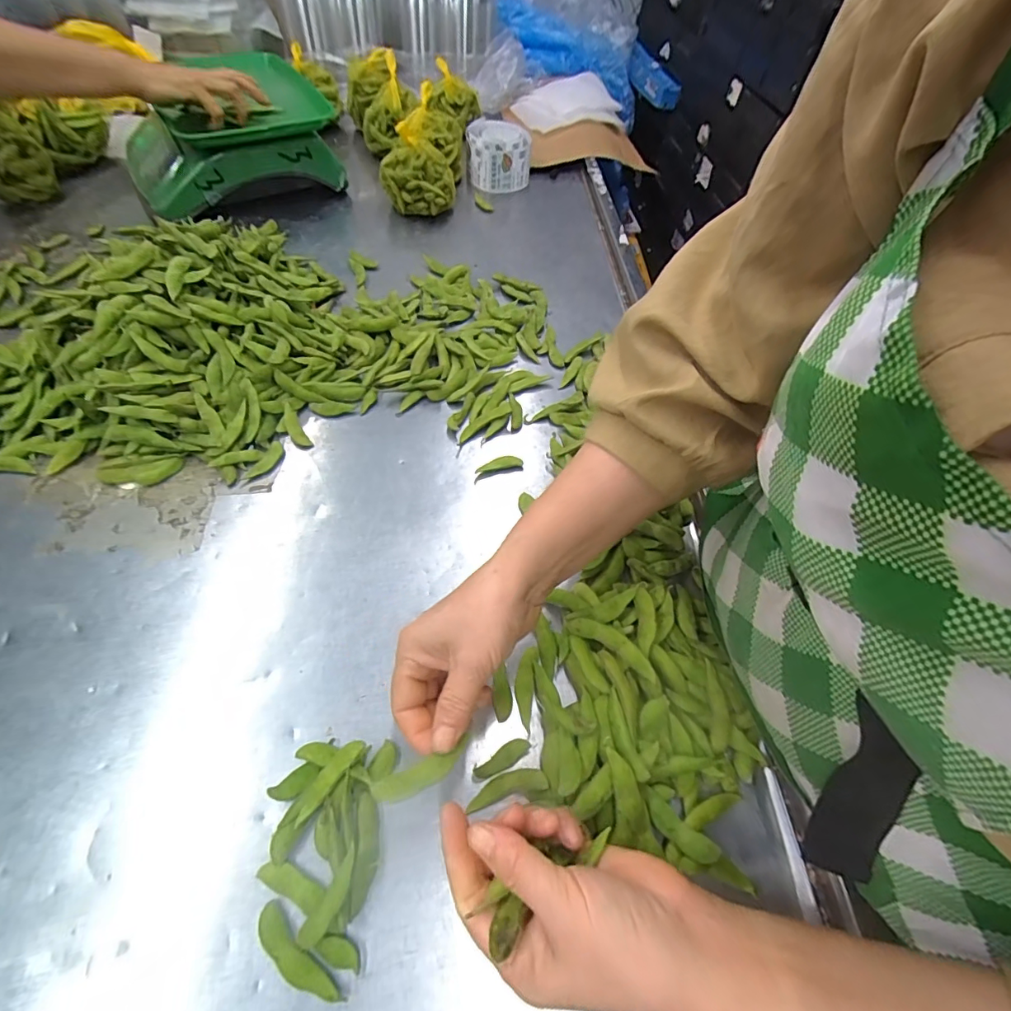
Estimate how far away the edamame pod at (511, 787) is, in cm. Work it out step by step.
Endpoints: (466, 806), (548, 784)
Real size ≈ 5.7 cm
Apparent size = √((548 − 466)² + (806 − 784)²) = 85 px
Focal length ≈ 490 px
Depth = focal length × real size / apparent size = 490 × 5.7 / 85 = 32.9 cm
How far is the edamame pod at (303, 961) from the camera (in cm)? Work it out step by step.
Endpoints: (265, 905), (335, 1002)
Real size ≈ 6.8 cm
Apparent size = √((335 − 265)² + (1002 − 905)²) = 120 px
Depth = focal length × real size / apparent size = 490 × 6.8 / 120 = 27.8 cm
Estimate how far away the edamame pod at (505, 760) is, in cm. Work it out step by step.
Endpoints: (475, 780), (527, 740)
Real size ≈ 4.5 cm
Apparent size = √((527 − 475)² + (780 − 740)²) = 66 px
Depth = focal length × real size / apparent size = 490 × 4.5 / 66 = 33.4 cm
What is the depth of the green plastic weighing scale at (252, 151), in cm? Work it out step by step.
Endpoints: (125, 164), (342, 164)
Real size ≈ 32.8 cm
Apparent size = 342 − 125 = 217 px
Depth = focal length × real size / apparent size = 490 × 32.8 / 217 = 74.1 cm
